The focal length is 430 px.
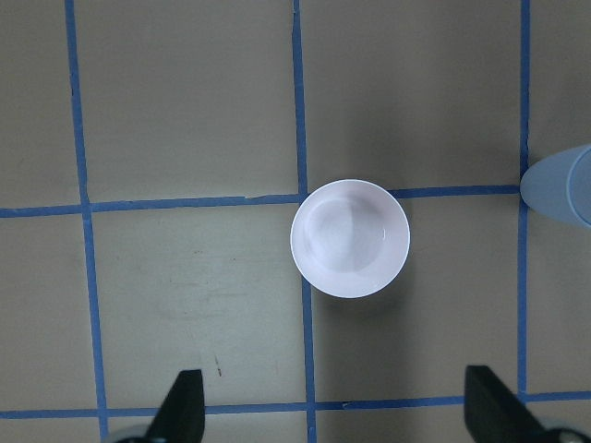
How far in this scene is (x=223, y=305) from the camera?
480 mm

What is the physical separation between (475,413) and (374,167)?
349 millimetres

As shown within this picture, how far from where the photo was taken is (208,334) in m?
0.483

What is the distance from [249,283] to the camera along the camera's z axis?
1.566 ft

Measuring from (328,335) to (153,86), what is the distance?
33.2 centimetres

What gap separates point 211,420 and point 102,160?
1.041 ft

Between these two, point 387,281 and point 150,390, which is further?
point 150,390

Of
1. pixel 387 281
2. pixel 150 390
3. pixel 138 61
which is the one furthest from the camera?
pixel 150 390

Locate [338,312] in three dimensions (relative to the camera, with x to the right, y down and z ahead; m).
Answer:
(0.045, 0.100, 0.478)

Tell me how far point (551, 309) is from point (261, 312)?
322mm

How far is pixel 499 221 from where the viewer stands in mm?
467

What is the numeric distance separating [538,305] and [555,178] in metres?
0.164

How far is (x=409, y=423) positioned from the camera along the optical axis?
1.602ft

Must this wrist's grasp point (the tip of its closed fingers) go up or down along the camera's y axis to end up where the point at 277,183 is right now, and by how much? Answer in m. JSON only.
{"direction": "up", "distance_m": 0.101}

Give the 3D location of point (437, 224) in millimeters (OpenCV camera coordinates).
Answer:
(152, 2, 468)

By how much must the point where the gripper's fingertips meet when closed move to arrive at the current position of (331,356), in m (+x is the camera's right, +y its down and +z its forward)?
(0.025, 0.093, 0.323)

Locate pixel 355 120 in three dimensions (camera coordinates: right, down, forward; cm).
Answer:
(6.2, -11.0, 45.9)

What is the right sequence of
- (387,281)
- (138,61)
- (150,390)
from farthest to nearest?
(150,390) > (138,61) > (387,281)

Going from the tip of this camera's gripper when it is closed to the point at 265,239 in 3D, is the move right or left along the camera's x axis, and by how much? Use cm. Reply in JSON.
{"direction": "left", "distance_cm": 4.8}

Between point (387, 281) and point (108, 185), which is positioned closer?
point (387, 281)

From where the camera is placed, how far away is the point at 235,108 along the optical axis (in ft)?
1.509

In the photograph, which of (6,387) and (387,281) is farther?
(6,387)

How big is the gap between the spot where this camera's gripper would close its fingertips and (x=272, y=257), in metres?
0.317

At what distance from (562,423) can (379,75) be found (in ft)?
1.454

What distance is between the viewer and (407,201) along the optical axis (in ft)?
1.529

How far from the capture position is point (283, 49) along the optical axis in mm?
454

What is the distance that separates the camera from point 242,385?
48.7 cm
